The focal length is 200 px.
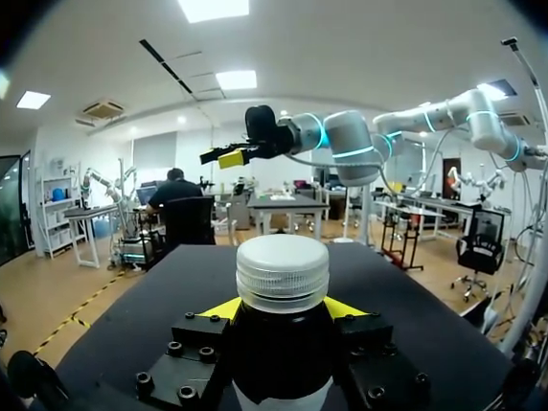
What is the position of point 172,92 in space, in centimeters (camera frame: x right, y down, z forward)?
(-151.1, -172.5, 243.7)

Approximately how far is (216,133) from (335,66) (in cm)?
283.6

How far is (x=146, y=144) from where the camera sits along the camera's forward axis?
13.138 feet

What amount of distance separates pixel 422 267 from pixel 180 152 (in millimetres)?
4938

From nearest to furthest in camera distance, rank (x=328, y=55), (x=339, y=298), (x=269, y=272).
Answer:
(x=269, y=272)
(x=339, y=298)
(x=328, y=55)

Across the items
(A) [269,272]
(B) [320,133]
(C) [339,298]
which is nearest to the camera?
(A) [269,272]

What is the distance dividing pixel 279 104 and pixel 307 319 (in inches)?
139.85

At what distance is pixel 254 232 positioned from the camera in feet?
10.599

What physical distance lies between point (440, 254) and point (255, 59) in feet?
12.892

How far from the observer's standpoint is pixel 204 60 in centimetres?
180.6

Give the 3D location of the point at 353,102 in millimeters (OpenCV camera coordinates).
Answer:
(1384, -1842, 3044)

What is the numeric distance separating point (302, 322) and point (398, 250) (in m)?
3.187

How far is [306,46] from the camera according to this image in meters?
1.661

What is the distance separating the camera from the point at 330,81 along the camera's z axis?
2446mm

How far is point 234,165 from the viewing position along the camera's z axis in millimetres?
322

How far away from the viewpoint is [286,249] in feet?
0.303

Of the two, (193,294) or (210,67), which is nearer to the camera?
(193,294)

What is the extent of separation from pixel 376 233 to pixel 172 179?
11.908ft

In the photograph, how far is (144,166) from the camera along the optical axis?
4072 mm

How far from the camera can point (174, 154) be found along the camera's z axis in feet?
13.369

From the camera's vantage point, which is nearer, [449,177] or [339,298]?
[339,298]

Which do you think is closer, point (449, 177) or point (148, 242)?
point (148, 242)

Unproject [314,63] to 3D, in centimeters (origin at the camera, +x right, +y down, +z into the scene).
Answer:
(48.2, -174.2, 200.3)
